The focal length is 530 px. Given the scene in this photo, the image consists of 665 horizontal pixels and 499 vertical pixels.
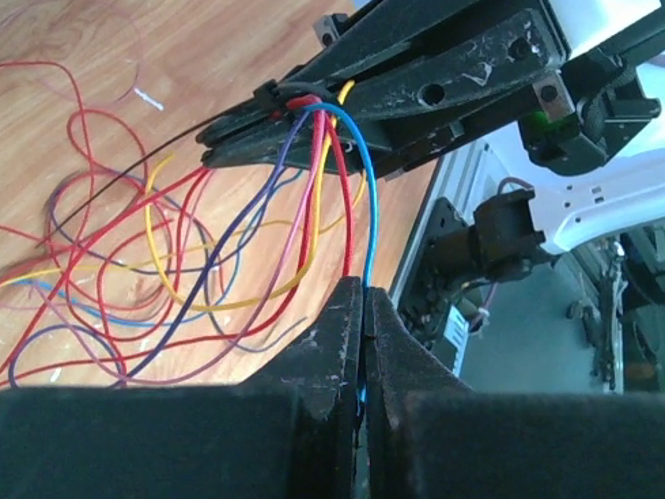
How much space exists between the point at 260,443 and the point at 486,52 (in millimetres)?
170

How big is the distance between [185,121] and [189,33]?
96 millimetres

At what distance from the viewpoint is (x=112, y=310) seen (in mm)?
363

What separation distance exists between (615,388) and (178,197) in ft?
2.81

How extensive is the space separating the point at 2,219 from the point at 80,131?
0.284 feet

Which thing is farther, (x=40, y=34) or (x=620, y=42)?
(x=40, y=34)

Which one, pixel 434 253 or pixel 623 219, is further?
pixel 434 253

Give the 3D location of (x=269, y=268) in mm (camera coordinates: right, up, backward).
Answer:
(-54, -16, -466)

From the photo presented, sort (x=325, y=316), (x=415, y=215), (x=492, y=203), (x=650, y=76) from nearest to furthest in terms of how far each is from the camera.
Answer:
(x=325, y=316)
(x=650, y=76)
(x=492, y=203)
(x=415, y=215)

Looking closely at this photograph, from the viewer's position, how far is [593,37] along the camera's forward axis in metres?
0.18

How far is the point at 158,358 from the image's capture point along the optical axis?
375 mm

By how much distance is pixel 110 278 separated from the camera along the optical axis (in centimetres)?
36.8

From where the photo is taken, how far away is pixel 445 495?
0.102 ft

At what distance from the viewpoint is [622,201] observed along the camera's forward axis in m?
0.47

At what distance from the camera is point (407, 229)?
2.077ft

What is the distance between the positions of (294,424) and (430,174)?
0.69m

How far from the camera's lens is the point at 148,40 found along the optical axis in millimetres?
448

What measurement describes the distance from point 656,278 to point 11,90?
1530 mm

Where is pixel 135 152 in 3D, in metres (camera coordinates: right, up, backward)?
(-0.150, 0.074, -0.409)

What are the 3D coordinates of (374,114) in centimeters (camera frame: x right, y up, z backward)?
(1.5, 4.7, -18.3)

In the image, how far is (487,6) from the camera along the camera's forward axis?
0.578 ft

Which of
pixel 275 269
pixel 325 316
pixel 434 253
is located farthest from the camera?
pixel 434 253
